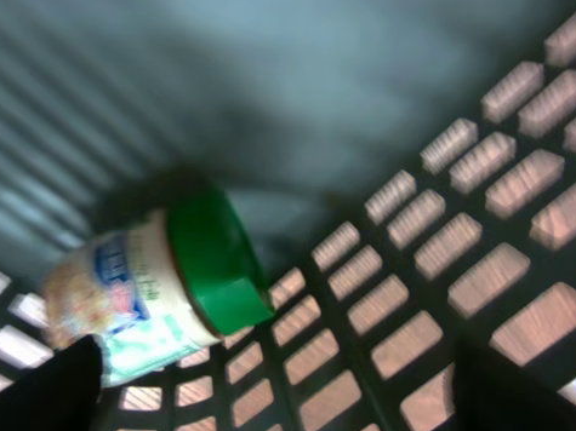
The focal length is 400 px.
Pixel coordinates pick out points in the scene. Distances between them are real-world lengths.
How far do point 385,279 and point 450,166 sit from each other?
66 mm

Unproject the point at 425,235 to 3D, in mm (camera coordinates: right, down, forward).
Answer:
(63, 9, 186)

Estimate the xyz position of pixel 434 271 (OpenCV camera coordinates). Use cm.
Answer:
(6.2, 2.4, 17.1)

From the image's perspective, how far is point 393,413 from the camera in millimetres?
148

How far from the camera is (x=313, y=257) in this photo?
0.23m

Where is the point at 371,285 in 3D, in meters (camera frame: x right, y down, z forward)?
(0.040, 0.033, 0.191)

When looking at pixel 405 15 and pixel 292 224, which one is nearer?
pixel 405 15

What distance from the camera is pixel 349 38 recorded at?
0.20 meters

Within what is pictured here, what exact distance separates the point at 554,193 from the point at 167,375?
0.21 m

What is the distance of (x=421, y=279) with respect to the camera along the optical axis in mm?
174

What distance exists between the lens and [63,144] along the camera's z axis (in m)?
0.19

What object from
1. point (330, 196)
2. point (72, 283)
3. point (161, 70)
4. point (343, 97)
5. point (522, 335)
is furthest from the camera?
point (522, 335)

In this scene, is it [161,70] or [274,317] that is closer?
[161,70]

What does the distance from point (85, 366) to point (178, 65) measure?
0.15 metres

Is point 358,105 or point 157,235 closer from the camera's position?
point 157,235

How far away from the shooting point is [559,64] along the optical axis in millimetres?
188

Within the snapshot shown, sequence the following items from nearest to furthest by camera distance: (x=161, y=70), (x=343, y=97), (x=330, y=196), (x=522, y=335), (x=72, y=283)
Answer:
(x=72, y=283), (x=161, y=70), (x=343, y=97), (x=330, y=196), (x=522, y=335)

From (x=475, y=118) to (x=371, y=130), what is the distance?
2.05 inches

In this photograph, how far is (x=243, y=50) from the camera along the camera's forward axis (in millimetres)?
192

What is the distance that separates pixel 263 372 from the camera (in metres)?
0.20

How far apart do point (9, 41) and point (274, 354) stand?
0.20 m

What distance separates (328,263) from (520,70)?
5.44 inches

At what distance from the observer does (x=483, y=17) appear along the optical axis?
0.661 ft
